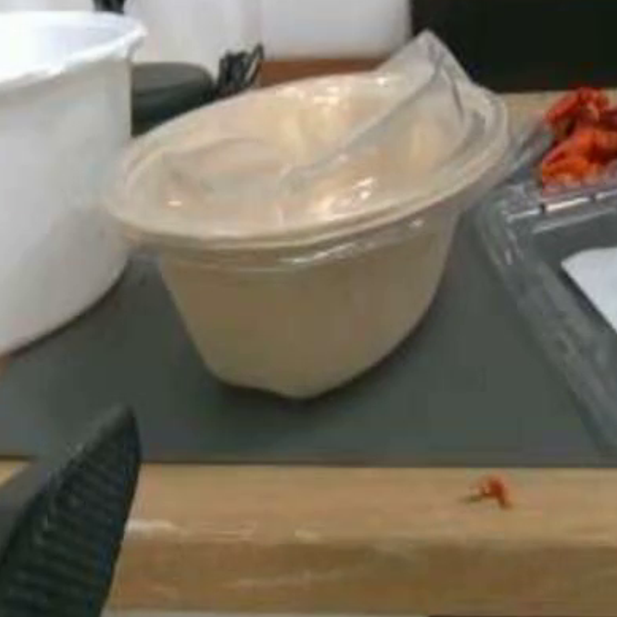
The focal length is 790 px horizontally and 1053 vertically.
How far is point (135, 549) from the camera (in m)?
0.238
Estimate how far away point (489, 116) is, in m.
0.328
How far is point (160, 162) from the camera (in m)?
0.274
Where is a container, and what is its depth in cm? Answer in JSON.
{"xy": [292, 206], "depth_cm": 23.6}
